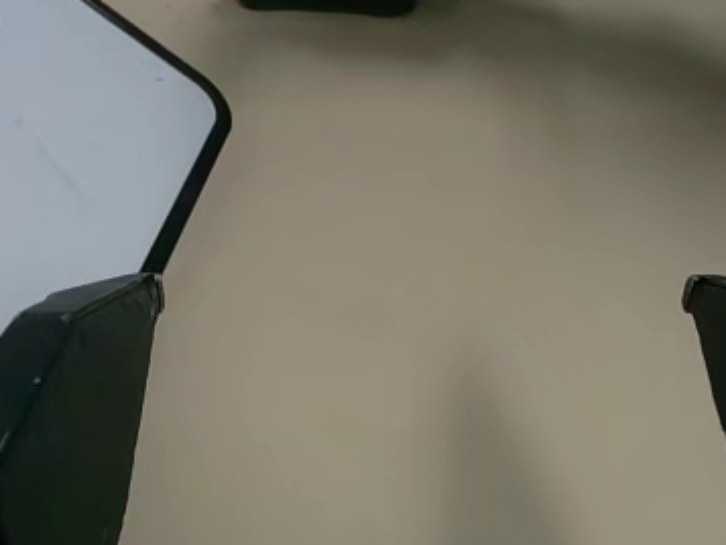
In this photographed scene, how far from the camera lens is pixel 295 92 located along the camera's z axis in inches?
10.55

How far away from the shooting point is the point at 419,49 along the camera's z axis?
0.293m

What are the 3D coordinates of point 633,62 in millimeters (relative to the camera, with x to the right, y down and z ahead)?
(99, -77, 289)

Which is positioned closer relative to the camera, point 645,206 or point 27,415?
point 27,415

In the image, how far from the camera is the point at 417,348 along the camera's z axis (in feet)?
0.600

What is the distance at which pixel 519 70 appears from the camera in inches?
11.17

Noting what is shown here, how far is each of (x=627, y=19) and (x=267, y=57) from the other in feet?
0.474

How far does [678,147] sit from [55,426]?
22.3 cm

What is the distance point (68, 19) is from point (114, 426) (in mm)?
133

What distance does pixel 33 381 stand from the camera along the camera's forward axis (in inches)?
2.65

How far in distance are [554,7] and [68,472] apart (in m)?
0.298

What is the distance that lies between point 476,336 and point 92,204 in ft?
0.292

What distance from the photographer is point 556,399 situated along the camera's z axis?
171 mm

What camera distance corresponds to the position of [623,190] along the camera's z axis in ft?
0.757

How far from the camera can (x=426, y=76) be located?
0.915 feet

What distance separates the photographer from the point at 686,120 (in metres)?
0.258

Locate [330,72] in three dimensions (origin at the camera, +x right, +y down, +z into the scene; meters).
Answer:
(-0.011, -0.071, 0.279)

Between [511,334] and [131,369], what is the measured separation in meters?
0.112

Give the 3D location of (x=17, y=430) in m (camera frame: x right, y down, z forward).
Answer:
(-0.027, 0.012, 0.063)
